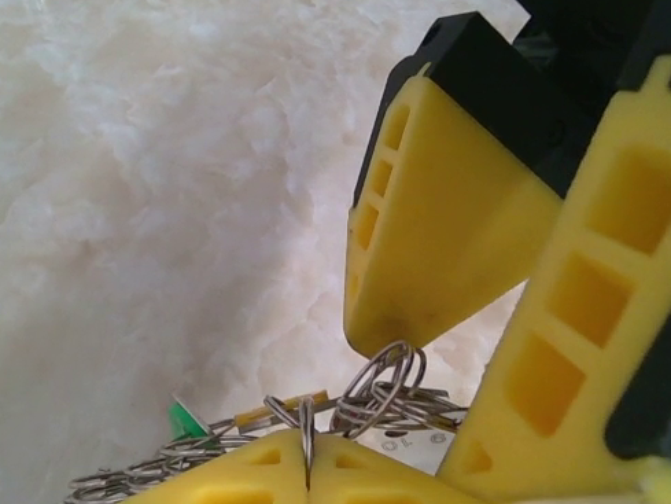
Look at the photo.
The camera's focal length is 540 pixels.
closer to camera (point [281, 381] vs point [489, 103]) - Point [489, 103]
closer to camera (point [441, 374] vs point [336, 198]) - Point [441, 374]
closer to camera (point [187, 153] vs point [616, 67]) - Point [616, 67]
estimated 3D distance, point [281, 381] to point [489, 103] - 0.165 m
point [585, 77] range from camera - 0.122 m
